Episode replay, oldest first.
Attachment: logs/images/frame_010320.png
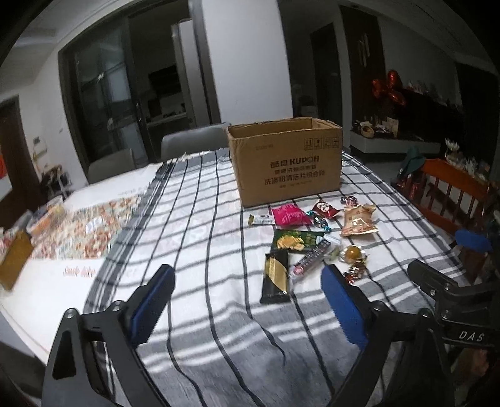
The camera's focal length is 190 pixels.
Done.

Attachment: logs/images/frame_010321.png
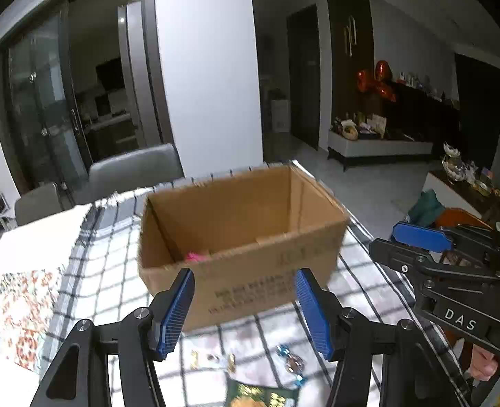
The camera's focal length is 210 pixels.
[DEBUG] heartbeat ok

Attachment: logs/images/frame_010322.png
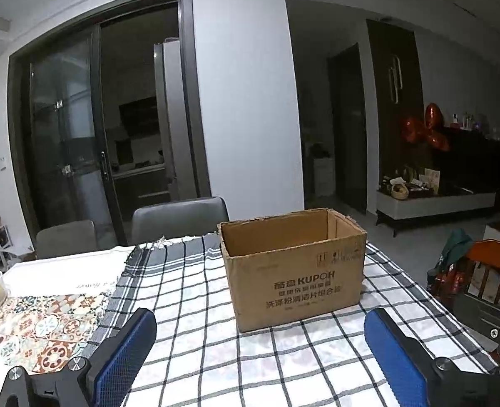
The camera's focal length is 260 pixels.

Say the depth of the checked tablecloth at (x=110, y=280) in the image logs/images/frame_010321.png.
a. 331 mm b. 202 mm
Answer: a
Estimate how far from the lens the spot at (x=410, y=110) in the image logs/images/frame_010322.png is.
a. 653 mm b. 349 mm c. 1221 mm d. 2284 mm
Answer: d
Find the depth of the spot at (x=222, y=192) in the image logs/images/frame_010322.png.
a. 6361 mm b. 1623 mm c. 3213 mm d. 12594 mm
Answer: b
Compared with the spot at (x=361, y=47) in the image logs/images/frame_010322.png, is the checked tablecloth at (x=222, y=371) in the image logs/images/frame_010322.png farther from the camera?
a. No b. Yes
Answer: a
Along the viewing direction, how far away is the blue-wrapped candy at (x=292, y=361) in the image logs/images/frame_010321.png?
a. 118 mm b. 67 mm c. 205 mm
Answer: c
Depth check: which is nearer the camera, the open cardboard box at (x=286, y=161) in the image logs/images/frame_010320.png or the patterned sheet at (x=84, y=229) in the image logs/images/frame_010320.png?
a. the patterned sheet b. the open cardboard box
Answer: b
